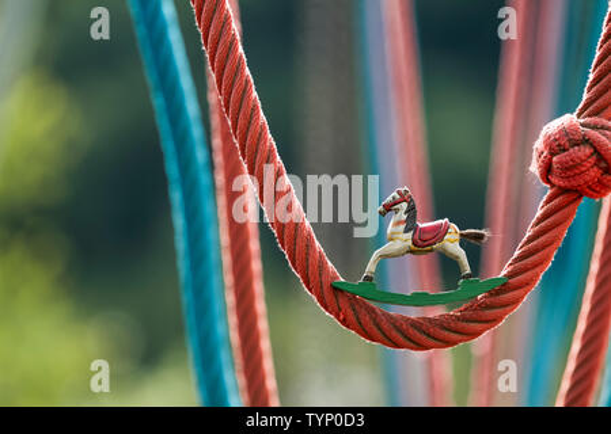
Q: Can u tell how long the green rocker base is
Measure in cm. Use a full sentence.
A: The actual length of the green rocker base is close to 8.9 cm.
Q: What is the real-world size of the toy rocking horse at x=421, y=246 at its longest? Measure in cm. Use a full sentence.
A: Taking its longest dimension, the toy rocking horse at x=421, y=246 measures about 8.9 cm.
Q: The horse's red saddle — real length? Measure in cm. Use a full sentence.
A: The estimate for the length of the horse's red saddle is 2.1 cm.
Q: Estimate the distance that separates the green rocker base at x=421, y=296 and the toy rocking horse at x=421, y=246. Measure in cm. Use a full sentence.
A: The 3D distance between the green rocker base at x=421, y=296 and the toy rocking horse at x=421, y=246 comes to 2.8 cm.
